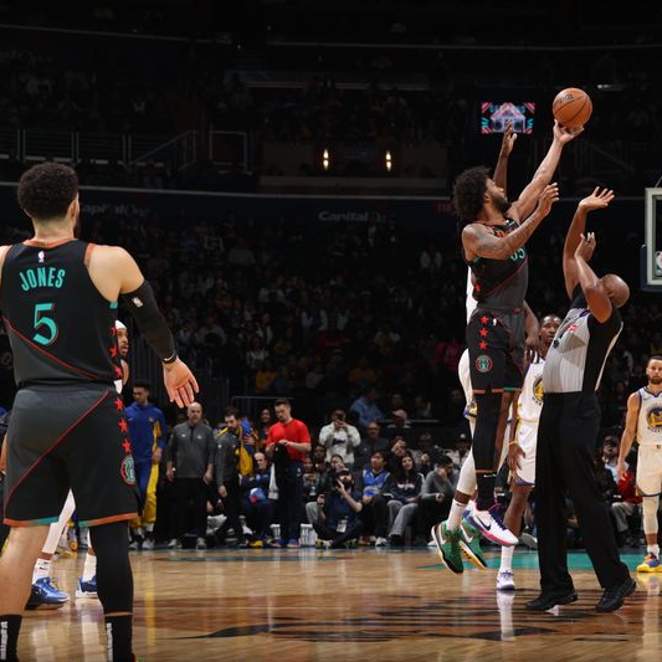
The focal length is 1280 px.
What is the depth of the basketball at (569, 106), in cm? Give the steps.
Edge pixels: (572, 87), (572, 130)
Real size ≈ 29.3 cm
Size in pixels = 130 − 87 = 43 px
Depth = focal length × real size / size in pixels = 1280 × 29.3 / 43 = 872.2 cm
